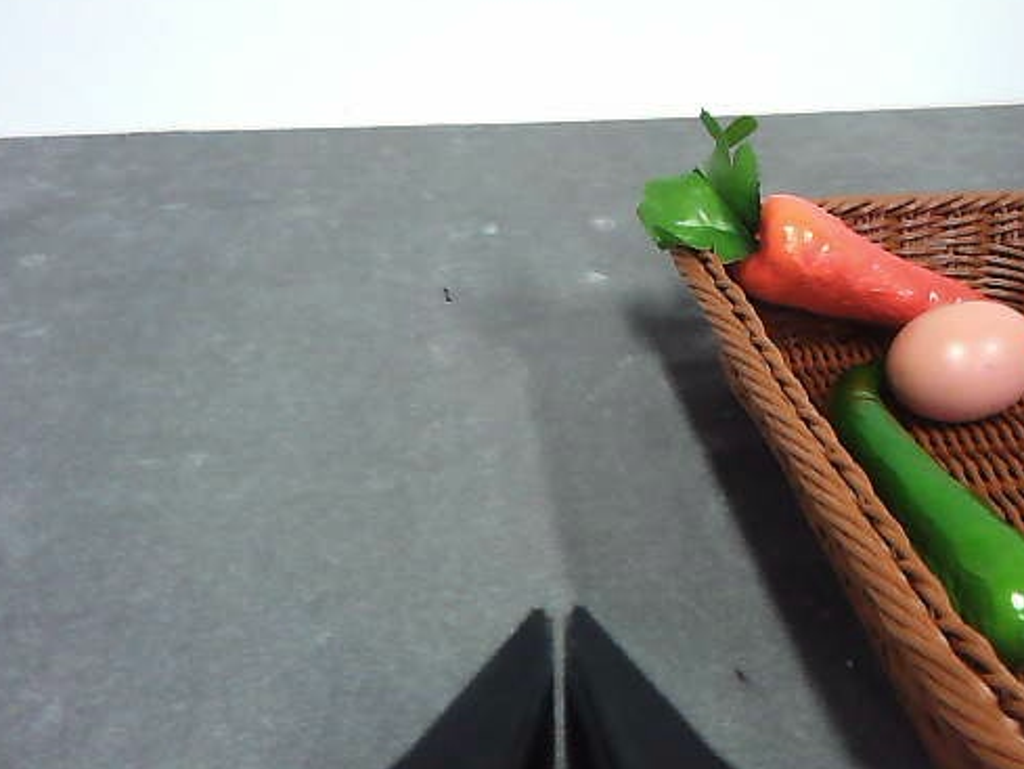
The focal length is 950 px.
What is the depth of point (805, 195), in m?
0.620
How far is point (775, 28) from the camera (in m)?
0.742
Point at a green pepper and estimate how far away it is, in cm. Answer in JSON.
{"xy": [1008, 587], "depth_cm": 24.9}
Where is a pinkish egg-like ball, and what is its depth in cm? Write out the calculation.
Location: (966, 361)
Edges: (964, 302), (964, 420)
Size in pixels = 420 − 302 = 118 px
Actual size ≈ 4.4 cm
Depth = focal length × actual size / size in pixels = 950 × 4.4 / 118 = 35.4 cm
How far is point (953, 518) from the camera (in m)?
0.269
